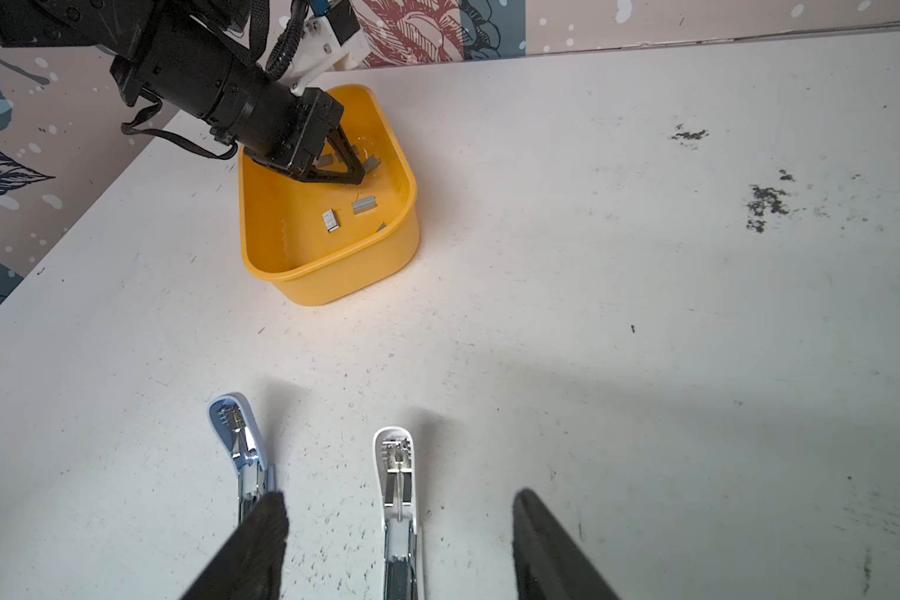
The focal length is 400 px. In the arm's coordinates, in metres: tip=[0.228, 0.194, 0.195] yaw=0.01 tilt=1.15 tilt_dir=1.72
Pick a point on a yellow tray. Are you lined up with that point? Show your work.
Yellow tray: at (359, 252)
Going straight down, the gripper lands at: (487, 569)
Offset right in the image ≈ -0.067 m
Offset up in the image ≈ 0.199 m
Image right, in the arm's axes = (cos(yaw), sin(yaw)) = (cos(0.01), sin(0.01)) = (1.000, 0.010)
Image up, in the arm's axes = (-sin(yaw), cos(yaw)) = (-0.010, 1.000)
Move = offset right × image right + offset up × image up = -0.067 × (1.000, 0.010) + 0.199 × (-0.010, 1.000) = (-0.069, 0.198) m
Goal = tip + move = (0.228, 0.194) + (-0.069, 0.198) = (0.159, 0.392) m
Distance to move = √((-0.069)² + 0.198²) = 0.210 m
Lined up (within 0.02 m)? 0.210 ≥ 0.02, so no
